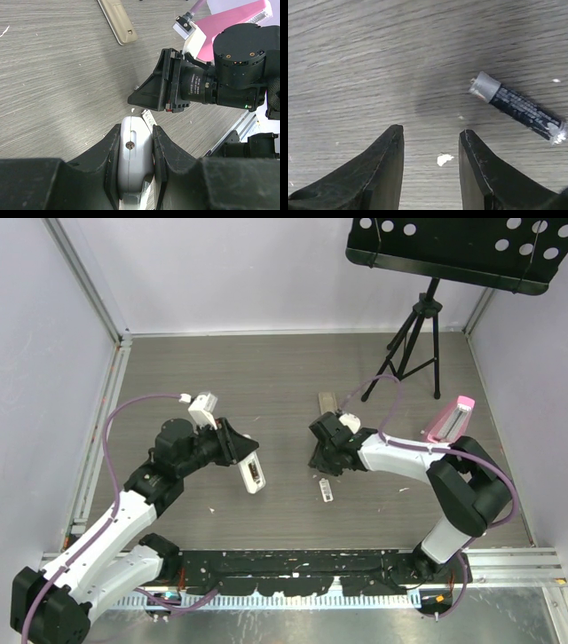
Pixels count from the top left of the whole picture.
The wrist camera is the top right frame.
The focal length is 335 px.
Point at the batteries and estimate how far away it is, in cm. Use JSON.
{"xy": [517, 107], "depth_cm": 13.7}
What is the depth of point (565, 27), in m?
0.12
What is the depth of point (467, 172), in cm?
10.9
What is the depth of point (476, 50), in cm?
13.6
